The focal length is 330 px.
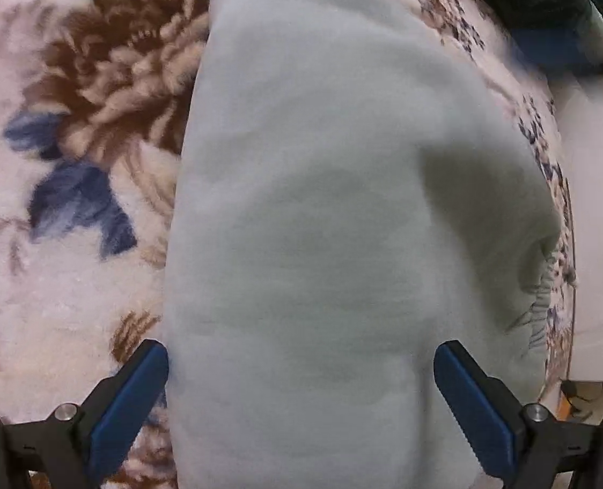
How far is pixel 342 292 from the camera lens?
126mm

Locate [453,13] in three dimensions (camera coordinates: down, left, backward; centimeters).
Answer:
(-35.6, -23.3, -37.6)

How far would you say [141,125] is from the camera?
0.552ft

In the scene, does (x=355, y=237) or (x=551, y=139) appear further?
(x=551, y=139)

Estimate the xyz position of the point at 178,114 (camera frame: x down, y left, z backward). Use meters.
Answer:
(-0.079, 0.074, -0.180)

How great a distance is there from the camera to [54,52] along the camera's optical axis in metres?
0.14

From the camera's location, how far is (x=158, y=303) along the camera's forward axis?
0.17 m

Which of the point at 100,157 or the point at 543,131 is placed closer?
the point at 100,157

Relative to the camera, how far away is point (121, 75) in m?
0.16

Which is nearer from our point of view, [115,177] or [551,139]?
[115,177]

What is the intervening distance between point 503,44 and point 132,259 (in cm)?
70.3

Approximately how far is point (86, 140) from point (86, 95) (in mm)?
30

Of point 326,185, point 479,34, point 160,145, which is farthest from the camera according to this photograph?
point 479,34

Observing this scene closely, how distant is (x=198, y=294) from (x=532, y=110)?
2.179 feet

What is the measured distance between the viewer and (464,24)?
1.273ft

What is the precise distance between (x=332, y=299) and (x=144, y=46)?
192 millimetres

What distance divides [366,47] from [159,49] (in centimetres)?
13.6

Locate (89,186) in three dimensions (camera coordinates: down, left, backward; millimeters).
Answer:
(-32, 114, -150)

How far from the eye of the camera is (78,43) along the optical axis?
144 millimetres

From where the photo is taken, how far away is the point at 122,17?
158mm

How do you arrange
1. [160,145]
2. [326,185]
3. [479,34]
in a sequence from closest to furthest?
1. [326,185]
2. [160,145]
3. [479,34]

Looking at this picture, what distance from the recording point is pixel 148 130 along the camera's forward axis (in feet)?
0.56

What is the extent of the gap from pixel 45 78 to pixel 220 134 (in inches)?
5.06
